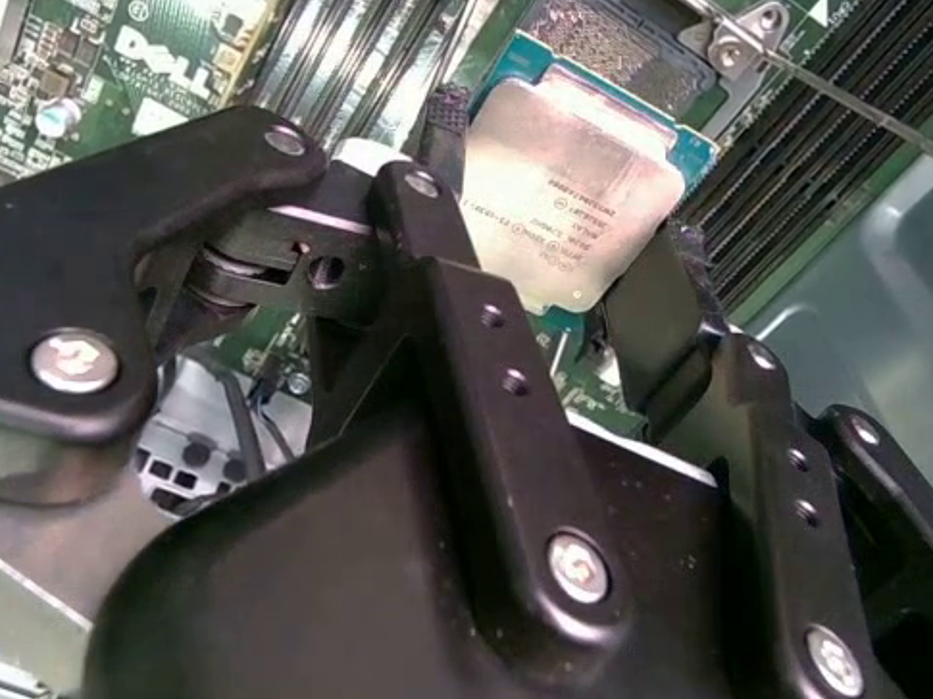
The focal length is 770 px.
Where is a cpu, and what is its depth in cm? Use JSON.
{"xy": [564, 199], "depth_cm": 14.6}
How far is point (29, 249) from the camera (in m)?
0.07
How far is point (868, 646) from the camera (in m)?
0.07
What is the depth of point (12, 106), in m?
0.21
